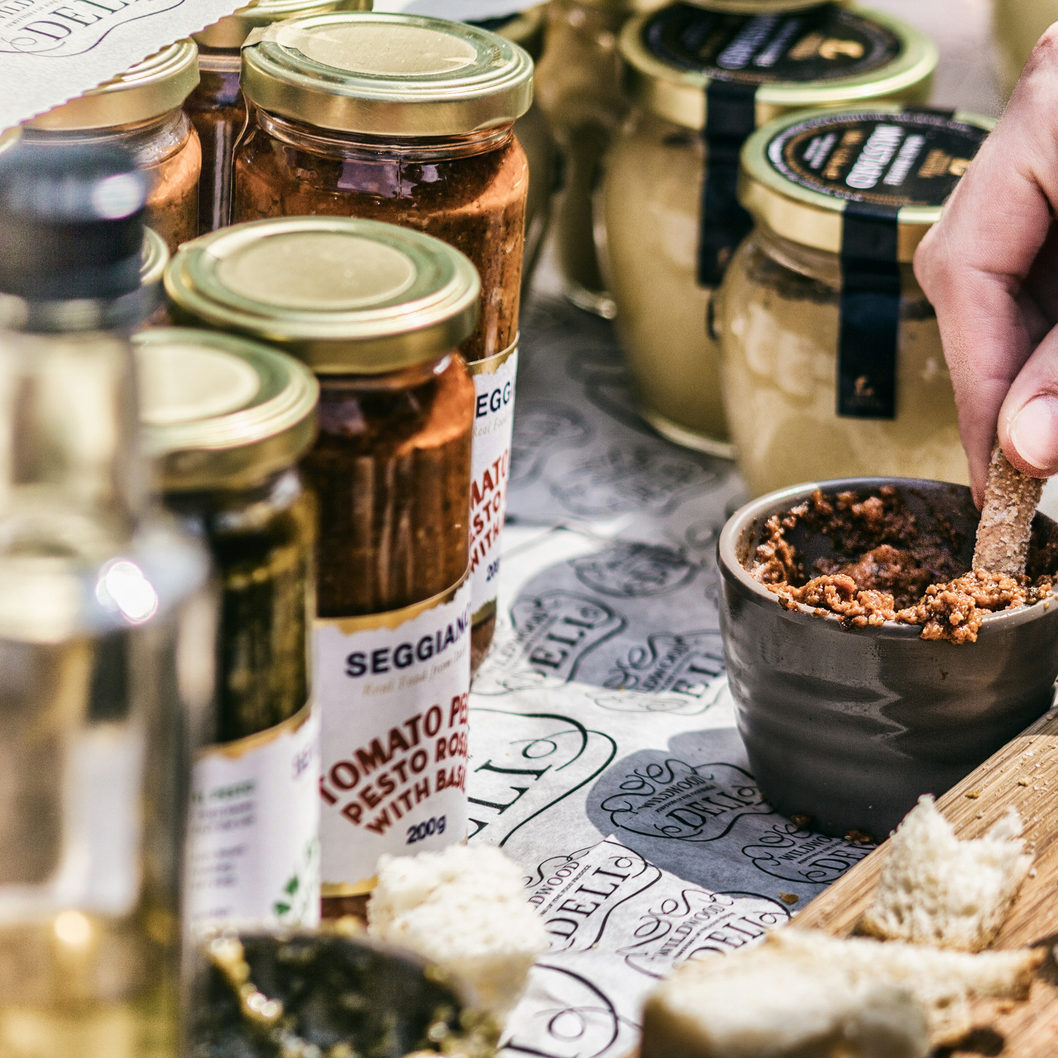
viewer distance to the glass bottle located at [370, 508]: 18 inches
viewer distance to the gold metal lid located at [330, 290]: 18 inches
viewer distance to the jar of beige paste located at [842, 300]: 26 inches
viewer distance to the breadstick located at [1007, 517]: 23 inches
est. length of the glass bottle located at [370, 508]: 5 inches
